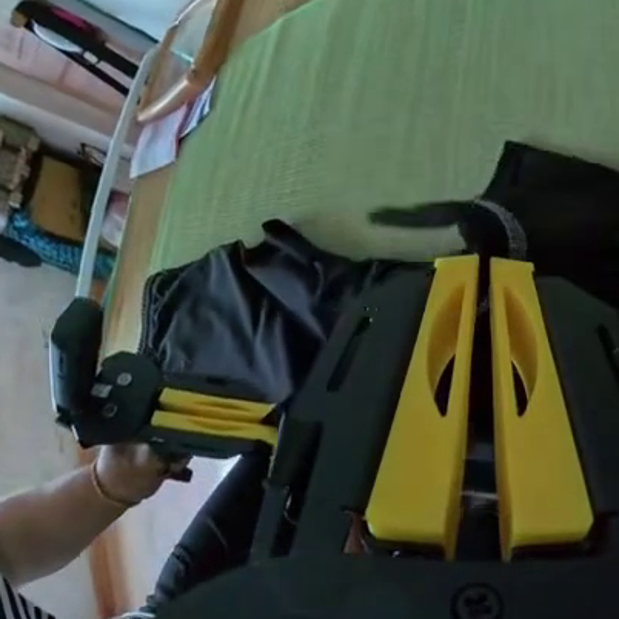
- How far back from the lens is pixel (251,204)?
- ~92.6cm
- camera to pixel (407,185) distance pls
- ~60.7cm
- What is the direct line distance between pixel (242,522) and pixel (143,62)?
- ~170.8cm
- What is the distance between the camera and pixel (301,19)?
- ~95.0cm
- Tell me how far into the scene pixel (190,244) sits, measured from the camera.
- ~112.2cm
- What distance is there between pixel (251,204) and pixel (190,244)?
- ~27.3cm
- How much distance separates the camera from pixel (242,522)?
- ~72.9cm
